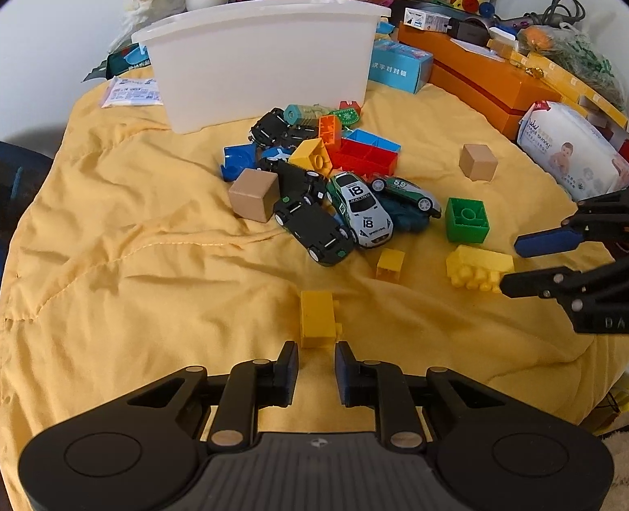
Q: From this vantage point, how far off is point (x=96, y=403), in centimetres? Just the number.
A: 13.5
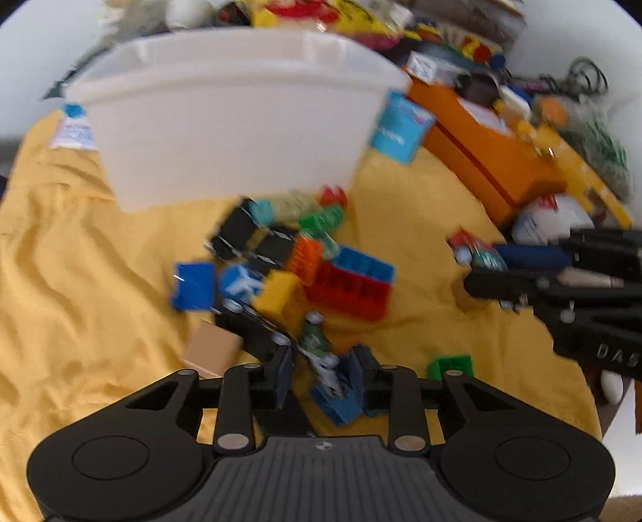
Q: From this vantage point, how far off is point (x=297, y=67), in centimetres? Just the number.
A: 16.1
